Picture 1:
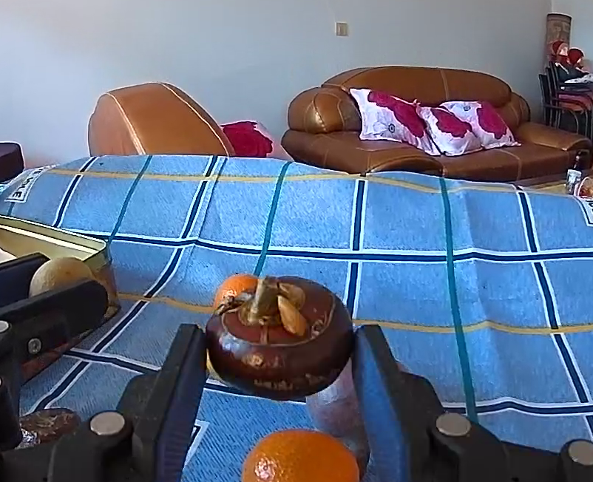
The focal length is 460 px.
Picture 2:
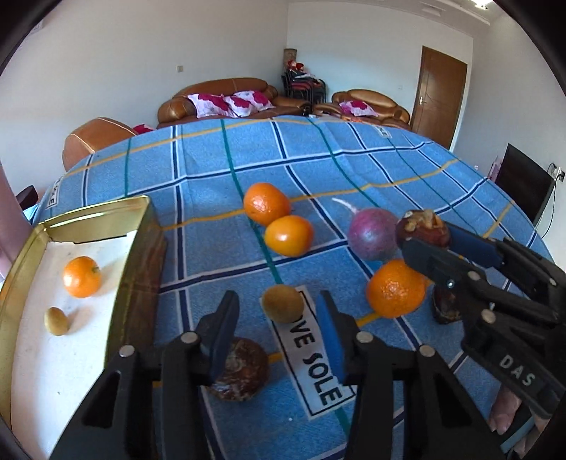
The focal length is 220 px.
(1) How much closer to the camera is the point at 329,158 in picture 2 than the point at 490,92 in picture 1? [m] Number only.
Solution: 2.76
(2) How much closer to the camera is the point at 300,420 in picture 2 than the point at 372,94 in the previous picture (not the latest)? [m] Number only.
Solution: 2.40
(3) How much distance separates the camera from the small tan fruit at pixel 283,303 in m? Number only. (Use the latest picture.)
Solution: 0.14
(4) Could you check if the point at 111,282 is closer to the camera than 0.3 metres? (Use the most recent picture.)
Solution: Yes.
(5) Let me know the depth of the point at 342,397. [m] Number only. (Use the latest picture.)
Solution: 0.10
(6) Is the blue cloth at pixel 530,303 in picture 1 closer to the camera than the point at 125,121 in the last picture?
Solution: Yes.
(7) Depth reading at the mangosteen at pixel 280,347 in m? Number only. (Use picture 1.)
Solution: 0.11
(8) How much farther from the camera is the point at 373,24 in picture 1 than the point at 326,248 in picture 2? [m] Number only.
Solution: 2.62
